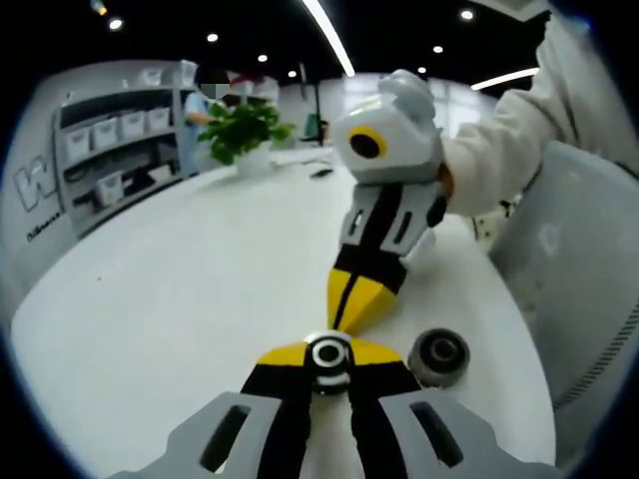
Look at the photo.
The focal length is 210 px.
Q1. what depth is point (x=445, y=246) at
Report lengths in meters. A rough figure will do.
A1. 0.25 meters

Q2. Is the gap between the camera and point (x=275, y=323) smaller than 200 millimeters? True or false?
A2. true

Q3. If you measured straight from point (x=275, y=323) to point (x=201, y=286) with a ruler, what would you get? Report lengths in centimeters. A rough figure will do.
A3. 11 centimeters

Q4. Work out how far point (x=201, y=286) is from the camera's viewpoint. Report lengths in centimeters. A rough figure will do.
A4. 20 centimeters

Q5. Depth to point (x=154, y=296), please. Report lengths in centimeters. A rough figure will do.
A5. 19 centimeters

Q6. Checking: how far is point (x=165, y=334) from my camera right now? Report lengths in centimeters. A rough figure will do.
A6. 14 centimeters

